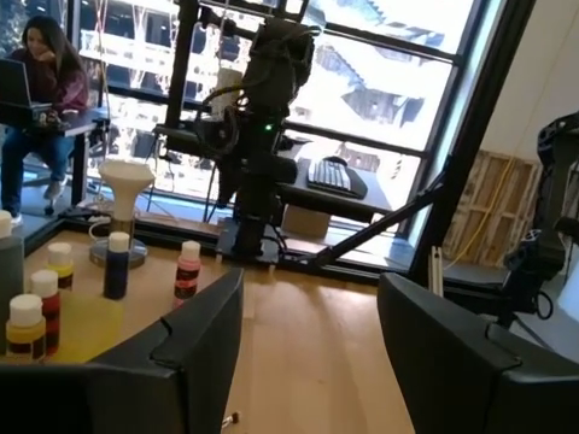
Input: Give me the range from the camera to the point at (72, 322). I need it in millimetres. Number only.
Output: 464
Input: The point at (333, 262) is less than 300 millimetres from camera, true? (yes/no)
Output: No
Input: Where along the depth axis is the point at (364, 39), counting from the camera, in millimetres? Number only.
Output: 3262
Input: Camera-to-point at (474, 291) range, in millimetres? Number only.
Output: 871
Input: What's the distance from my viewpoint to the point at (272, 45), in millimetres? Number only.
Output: 484
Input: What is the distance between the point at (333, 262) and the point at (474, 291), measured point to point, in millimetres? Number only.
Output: 323
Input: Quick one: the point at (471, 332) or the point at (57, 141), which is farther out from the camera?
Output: point at (57, 141)
